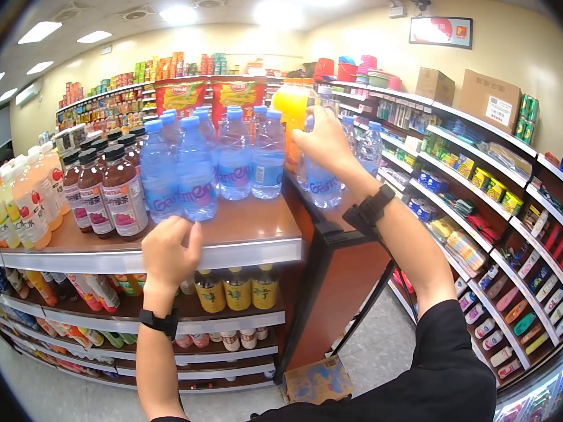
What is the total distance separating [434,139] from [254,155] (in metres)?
1.65

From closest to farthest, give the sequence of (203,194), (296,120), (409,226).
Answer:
(409,226) < (203,194) < (296,120)

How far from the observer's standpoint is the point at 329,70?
283.9 centimetres

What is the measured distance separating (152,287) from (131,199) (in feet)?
0.49

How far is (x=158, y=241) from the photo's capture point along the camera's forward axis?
0.929ft

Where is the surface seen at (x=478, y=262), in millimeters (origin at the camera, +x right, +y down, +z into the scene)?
(1376, 352, 1007)

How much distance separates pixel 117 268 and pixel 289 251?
13.00 inches

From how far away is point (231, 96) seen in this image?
0.64 metres

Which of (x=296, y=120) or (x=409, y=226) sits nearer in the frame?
(x=409, y=226)

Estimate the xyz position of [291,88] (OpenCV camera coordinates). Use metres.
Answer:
(0.029, -0.390, 0.611)

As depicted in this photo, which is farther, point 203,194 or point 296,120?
point 296,120

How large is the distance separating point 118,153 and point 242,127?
255 millimetres

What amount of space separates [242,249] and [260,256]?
0.108 ft

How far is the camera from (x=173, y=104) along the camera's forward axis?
23.65 inches

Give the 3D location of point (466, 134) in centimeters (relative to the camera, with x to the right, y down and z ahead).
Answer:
(146.3, -62.9, 116.4)

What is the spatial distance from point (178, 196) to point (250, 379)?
1.27 metres

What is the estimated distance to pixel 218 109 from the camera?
64.3 centimetres

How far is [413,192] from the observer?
1708 millimetres

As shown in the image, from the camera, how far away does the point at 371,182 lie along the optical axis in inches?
11.16

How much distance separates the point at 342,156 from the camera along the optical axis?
0.30m

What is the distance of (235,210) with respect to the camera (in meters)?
0.49

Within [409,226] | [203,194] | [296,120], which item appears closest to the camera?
[409,226]
